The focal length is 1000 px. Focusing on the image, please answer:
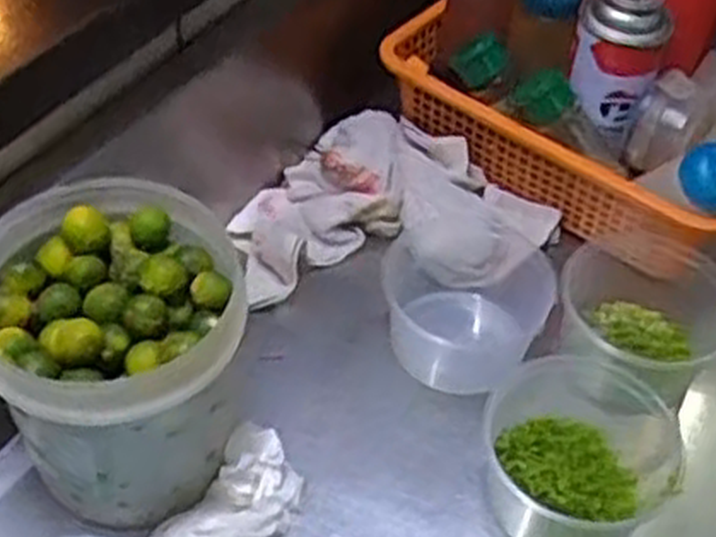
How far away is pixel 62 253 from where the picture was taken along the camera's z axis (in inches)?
21.25

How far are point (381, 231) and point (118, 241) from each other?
0.241 m

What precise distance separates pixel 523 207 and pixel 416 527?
0.278m

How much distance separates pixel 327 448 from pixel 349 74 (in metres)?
0.306

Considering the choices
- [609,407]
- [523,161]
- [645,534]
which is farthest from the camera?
[523,161]

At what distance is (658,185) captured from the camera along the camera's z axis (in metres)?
0.712

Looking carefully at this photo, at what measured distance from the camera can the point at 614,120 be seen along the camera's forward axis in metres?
0.718

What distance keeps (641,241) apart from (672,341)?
0.244ft

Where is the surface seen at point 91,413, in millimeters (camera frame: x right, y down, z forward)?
(-129, 70, 481)

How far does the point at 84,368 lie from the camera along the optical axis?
49.2 centimetres

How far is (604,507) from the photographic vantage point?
0.604 m

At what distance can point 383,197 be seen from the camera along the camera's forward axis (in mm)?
746

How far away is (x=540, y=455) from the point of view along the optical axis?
2.028ft

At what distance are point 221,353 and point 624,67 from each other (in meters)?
0.352

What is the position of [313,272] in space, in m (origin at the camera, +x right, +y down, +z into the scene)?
(-0.033, 0.003, 0.733)

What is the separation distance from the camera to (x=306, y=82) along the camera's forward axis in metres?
0.790

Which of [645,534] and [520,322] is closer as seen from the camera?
[645,534]

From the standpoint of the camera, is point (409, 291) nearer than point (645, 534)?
No

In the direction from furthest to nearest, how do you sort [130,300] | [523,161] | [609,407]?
[523,161], [609,407], [130,300]

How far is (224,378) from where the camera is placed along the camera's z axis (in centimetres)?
65.7

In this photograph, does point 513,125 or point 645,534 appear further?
point 513,125

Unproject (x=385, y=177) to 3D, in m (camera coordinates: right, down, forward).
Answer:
(0.020, -0.068, 0.745)

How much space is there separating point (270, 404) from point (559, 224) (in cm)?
26.6
